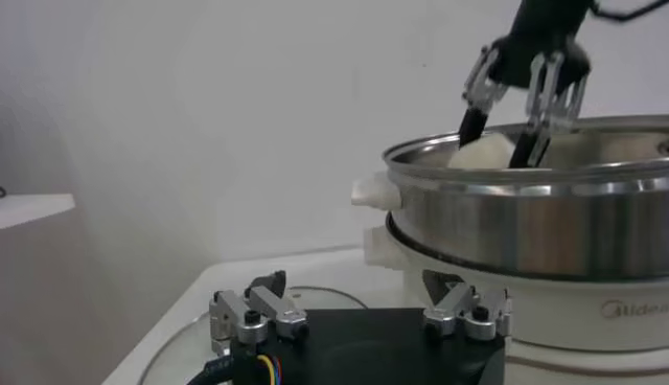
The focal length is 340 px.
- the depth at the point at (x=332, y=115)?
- about 0.634 m
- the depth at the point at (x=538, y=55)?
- about 0.268 m
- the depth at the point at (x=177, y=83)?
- about 0.635 m
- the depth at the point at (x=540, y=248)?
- about 0.216 m
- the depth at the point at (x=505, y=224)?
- about 0.223 m
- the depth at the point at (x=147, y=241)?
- about 0.723 m
